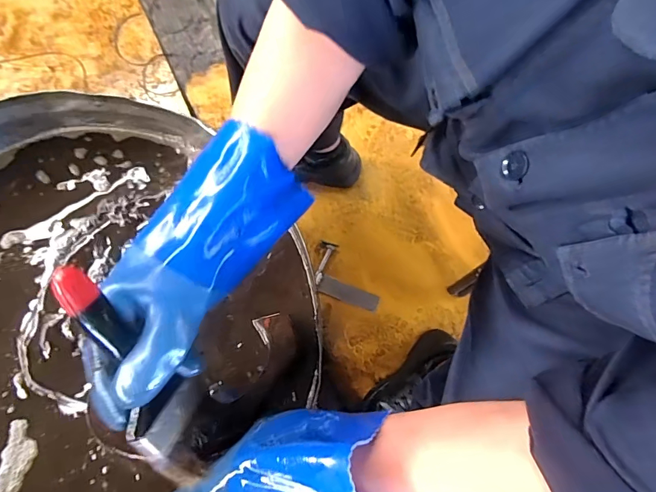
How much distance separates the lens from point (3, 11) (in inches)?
38.00

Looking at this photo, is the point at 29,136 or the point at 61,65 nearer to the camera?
the point at 29,136

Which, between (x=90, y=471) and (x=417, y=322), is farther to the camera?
(x=417, y=322)

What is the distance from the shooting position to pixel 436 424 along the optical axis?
32.3cm

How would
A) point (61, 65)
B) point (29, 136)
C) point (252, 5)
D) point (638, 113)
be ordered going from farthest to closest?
point (61, 65)
point (29, 136)
point (252, 5)
point (638, 113)

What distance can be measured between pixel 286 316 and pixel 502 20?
1.180ft

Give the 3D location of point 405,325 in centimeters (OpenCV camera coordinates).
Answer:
(15.3, 15.9, 82.3)

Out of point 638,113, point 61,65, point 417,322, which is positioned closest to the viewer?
point 638,113

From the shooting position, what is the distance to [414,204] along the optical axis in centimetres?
87.6

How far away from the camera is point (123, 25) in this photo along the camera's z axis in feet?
3.123

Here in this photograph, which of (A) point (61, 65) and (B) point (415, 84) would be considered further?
(A) point (61, 65)

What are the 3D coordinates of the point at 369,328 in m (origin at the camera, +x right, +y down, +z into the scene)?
(0.081, 0.162, 0.816)

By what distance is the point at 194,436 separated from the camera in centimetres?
36.0

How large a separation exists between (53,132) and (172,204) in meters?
0.339

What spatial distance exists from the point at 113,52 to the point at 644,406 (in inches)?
42.58

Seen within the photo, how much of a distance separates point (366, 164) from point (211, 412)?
632 mm

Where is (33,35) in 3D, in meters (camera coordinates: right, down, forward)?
(-0.659, -0.469, 0.950)

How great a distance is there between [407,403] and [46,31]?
3.604 feet

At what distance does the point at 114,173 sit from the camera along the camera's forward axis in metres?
0.538

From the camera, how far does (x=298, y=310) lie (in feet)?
1.663

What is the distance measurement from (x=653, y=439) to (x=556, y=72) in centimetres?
20.8

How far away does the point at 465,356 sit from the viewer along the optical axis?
423 millimetres

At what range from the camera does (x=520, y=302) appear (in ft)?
1.412
